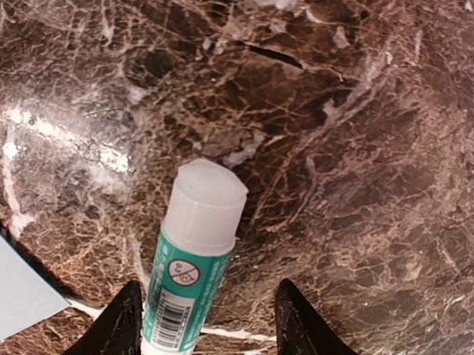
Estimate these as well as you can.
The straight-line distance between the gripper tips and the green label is 14 millimetres.
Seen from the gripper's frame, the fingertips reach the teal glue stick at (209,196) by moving 0 millimetres right, 38 millimetres up and 5 millimetres forward.
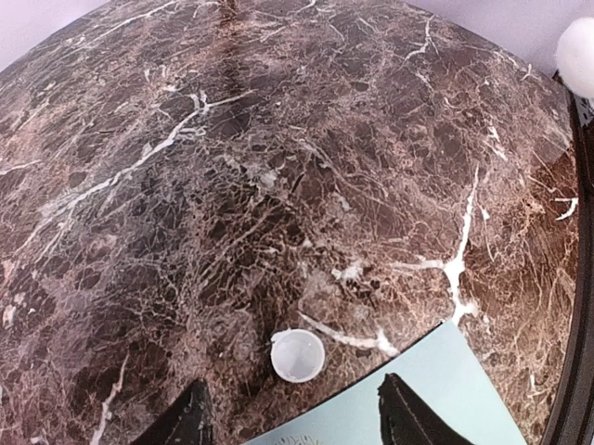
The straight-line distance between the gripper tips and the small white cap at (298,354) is 55 millimetres.
